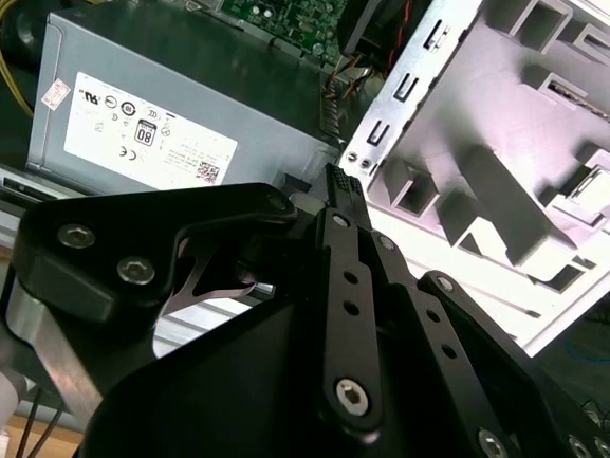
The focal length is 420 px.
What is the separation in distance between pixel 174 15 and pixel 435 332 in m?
0.256

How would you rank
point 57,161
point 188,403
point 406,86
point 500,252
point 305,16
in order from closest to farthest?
1. point 188,403
2. point 406,86
3. point 57,161
4. point 305,16
5. point 500,252

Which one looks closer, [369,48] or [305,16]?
[369,48]

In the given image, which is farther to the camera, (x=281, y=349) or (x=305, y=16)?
(x=305, y=16)

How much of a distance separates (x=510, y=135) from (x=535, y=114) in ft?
0.081

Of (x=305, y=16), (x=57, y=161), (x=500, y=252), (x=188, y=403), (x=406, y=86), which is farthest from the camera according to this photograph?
(x=500, y=252)

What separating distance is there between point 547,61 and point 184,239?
33.5 cm

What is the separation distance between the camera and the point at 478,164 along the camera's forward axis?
351mm

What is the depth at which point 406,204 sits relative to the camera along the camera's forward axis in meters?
0.355

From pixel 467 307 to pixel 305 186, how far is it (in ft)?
0.371

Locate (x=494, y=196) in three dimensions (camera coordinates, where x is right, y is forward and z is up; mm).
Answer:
(142, 311, 25)

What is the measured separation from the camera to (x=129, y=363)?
0.072 m

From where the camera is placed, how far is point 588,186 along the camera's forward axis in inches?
14.11

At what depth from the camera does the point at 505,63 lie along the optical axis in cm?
31.9

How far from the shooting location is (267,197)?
0.118 meters

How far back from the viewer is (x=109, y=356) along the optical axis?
0.233ft

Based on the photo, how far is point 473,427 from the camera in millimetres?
66

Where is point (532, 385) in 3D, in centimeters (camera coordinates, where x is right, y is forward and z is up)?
(4.9, 9.0, -3.4)

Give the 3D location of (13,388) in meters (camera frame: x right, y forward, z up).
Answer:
(-0.275, 0.394, -0.151)

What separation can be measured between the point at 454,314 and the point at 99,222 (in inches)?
3.44

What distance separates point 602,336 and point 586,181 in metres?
1.681

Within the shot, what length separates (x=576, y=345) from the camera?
1.694 metres

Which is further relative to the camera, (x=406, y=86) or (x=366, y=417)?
(x=406, y=86)
